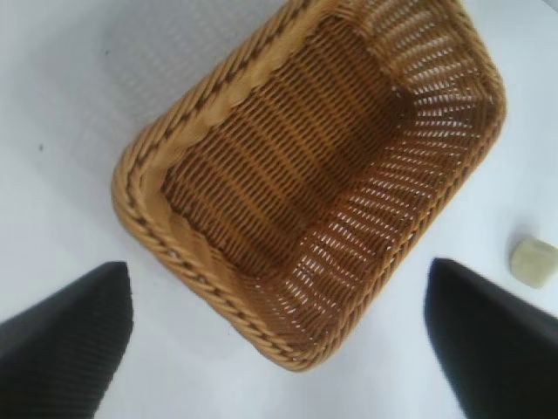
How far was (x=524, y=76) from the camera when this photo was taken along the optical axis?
1.737ft

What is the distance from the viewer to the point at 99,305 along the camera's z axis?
0.338ft

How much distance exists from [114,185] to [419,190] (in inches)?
9.37

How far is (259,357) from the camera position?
38.3cm

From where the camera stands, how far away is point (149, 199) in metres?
0.280

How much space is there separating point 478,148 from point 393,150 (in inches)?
2.98

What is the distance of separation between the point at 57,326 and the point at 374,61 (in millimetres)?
376

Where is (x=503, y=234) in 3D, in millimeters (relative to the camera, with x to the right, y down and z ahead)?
(263, 44, 545)

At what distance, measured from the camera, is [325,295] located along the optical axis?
0.342 meters

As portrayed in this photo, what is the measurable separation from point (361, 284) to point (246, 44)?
7.21 inches

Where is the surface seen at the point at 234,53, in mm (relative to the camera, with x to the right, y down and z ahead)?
(-29, -83, 261)

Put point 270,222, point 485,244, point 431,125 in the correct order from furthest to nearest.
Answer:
point 485,244, point 431,125, point 270,222

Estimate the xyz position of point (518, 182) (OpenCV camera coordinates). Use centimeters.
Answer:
(28.2, -1.8, 54.7)

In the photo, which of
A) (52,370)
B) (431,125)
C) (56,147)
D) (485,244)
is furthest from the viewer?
(485,244)

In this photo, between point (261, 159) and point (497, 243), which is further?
point (497, 243)

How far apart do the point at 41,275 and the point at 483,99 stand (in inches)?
14.23

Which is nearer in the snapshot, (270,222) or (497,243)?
(270,222)

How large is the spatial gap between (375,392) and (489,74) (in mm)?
324

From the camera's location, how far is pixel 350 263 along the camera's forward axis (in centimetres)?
35.0

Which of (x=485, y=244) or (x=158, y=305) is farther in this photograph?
(x=485, y=244)

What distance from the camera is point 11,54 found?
0.915 feet

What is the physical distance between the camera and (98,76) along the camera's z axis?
304mm

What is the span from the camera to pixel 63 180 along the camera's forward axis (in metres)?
0.295
